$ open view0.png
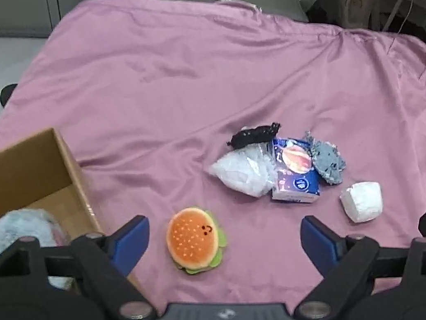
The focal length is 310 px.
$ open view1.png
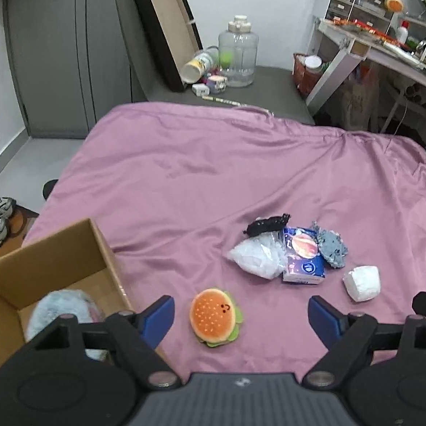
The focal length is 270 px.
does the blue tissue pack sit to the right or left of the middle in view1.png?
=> right
